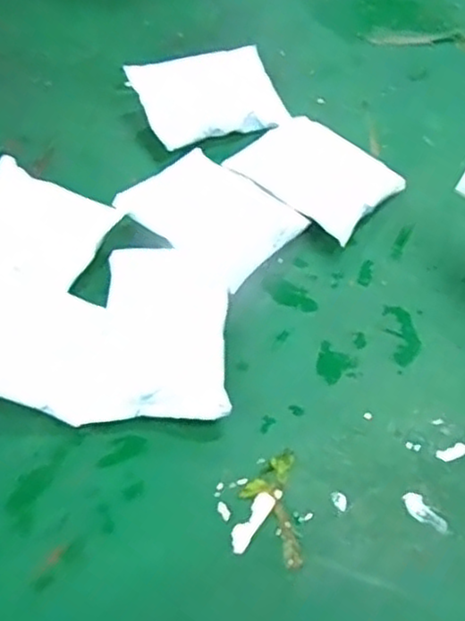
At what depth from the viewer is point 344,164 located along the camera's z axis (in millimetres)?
732

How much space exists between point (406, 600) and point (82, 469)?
0.267 metres

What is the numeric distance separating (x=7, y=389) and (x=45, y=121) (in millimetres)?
397

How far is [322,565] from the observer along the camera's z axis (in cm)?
52.1

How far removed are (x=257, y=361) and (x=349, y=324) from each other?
0.096m

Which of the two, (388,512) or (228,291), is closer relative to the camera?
(388,512)

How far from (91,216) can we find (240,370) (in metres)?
0.210

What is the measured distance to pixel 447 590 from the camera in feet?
1.668

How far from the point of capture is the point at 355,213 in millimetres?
702

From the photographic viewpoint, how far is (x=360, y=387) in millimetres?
610

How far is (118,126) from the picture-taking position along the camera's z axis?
0.832m

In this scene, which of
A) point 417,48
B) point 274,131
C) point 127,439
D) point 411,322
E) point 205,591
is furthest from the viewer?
point 417,48

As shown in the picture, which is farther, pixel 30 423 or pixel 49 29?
pixel 49 29

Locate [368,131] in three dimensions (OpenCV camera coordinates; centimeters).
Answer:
(16.1, -21.2, 82.0)

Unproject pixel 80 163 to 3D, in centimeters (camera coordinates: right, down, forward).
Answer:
(-17.1, -16.6, 80.2)

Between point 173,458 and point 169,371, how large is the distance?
70mm

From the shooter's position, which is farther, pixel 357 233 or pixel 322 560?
pixel 357 233

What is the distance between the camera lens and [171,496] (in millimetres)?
556

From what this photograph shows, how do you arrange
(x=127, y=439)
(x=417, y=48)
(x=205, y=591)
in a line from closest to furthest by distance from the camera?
(x=205, y=591) → (x=127, y=439) → (x=417, y=48)

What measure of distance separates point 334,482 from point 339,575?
0.231 feet

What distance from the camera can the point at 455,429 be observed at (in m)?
0.581

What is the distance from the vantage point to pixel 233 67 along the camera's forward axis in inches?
32.68

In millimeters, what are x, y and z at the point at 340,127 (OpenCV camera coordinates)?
(129, -218, 829)
